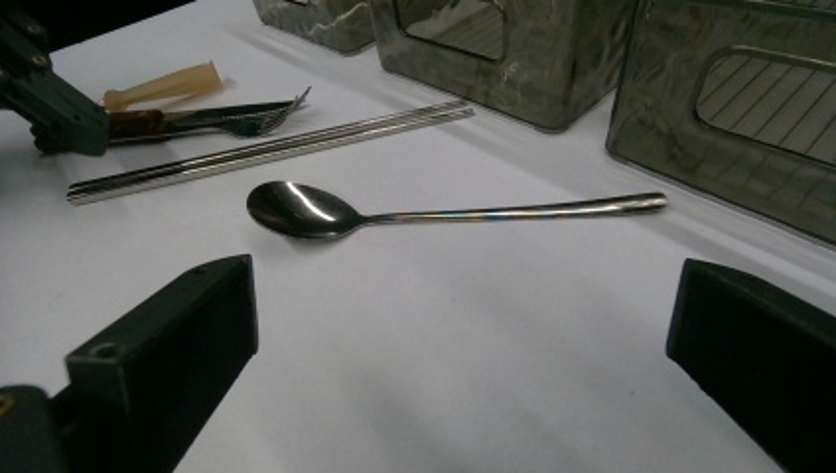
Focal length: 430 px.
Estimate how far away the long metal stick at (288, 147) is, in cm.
25.3
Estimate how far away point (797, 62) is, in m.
0.137
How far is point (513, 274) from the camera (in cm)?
16.9
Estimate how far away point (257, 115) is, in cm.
27.8
